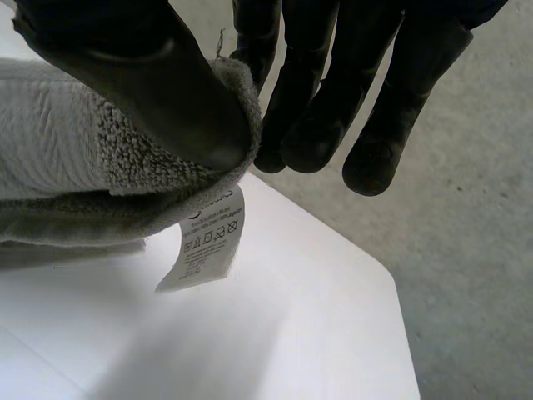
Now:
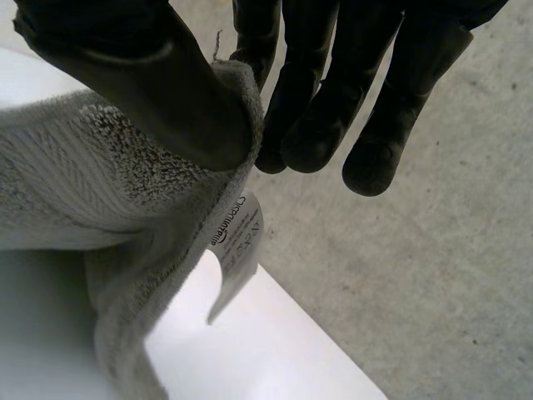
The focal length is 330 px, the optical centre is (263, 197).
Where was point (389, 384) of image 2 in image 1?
[381, 250]
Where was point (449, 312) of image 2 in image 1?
[432, 165]
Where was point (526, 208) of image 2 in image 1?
[504, 35]
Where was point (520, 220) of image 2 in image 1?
[498, 49]
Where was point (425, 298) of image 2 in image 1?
[408, 156]
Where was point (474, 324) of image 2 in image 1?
[457, 171]
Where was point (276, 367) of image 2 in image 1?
[269, 243]
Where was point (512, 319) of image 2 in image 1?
[493, 157]
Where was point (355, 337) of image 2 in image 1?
[342, 212]
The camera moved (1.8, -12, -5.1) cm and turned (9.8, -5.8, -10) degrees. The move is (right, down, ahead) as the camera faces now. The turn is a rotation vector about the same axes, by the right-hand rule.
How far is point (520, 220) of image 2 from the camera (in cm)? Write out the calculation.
In image 1: (498, 49)
Lens distortion: small
Without the rotation = (498, 49) rotated by (-9.8, 5.8, 10) degrees = (557, 149)
Disparity in y = 149 − 220 = -71 px
Pixels from centre = 149 − 197 = -48 px
Depth = (focal length × move down − pixels from centre × move ahead) ÷ disparity = (330 × (-12) − (-48) × (-5.1)) ÷ (-71) = (-3960 − 244.8) ÷ (-71) = -4204.8 ÷ (-71) = 59.2 cm
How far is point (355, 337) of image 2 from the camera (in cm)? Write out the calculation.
In image 1: (342, 212)
Lens distortion: small
Without the rotation = (342, 212) rotated by (-9.8, 5.8, 10) degrees = (372, 288)
Disparity in y = 288 − 337 = -49 px
Pixels from centre = 288 − 197 = 91 px
Depth = (focal length × move down − pixels from centre × move ahead) ÷ disparity = (330 × (-12) − 91 × (-5.1)) ÷ (-49) = (-3960 − (-464.1)) ÷ (-49) = -3495.9 ÷ (-49) = 71.3 cm
